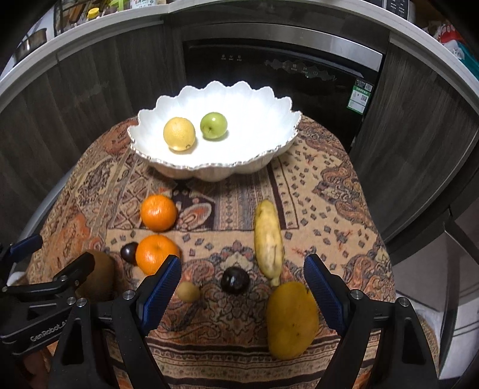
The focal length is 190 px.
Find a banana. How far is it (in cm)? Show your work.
Position in the image: (268, 242)
Edges: (254, 245), (282, 241)
Apparent span = √((282 − 254)² + (245 − 241)²) = 28 px
True span ≈ 2.9 cm
Depth = focal length × true span / apparent span = 190 × 2.9 / 28 = 19.7 cm
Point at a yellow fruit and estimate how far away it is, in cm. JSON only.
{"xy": [292, 309], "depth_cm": 13.6}
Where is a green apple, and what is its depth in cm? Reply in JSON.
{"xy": [213, 124], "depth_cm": 28.6}
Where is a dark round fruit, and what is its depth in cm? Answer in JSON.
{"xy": [235, 280], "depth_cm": 16.6}
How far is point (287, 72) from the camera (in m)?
0.373
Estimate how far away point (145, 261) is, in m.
0.158
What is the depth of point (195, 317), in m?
0.157
